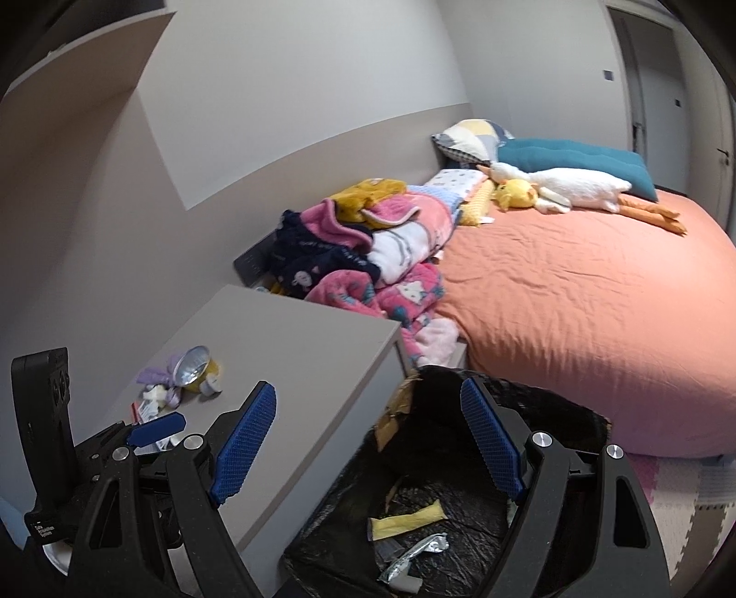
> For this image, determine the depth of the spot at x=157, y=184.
~43.8 centimeters
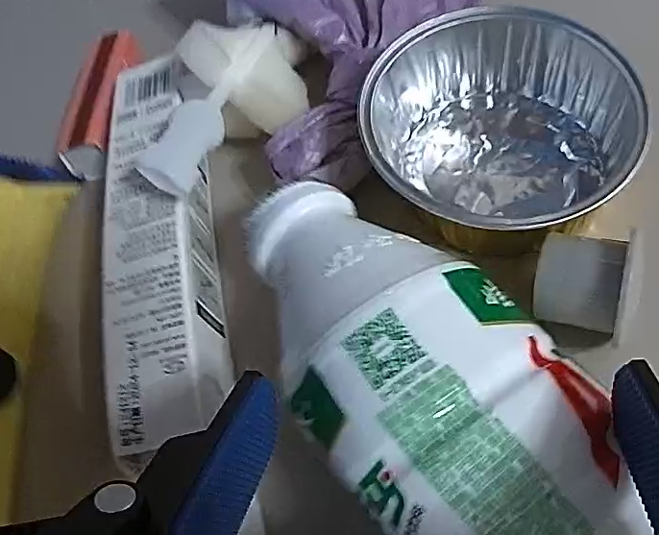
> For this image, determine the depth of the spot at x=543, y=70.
~17.0 centimeters
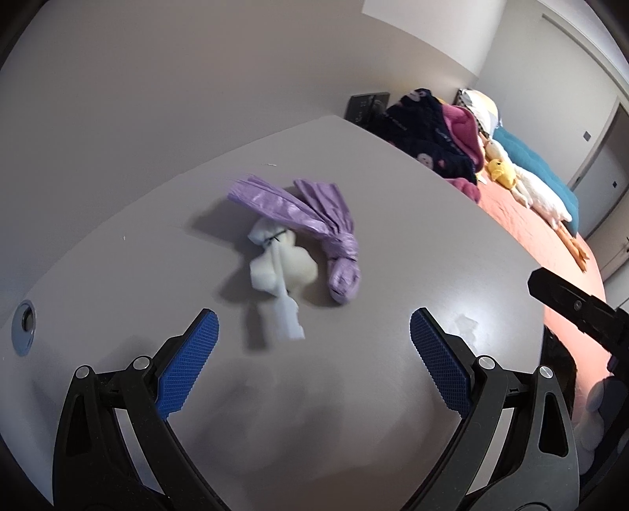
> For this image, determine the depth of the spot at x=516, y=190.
~102.6 centimeters
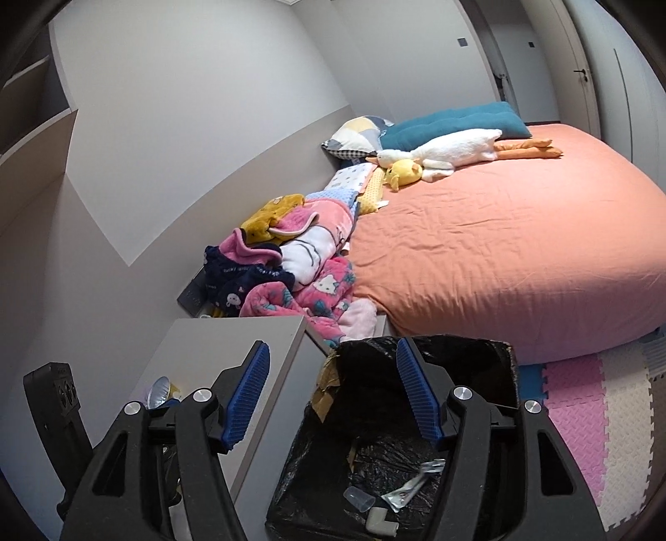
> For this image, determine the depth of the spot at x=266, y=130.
~109.7 centimeters
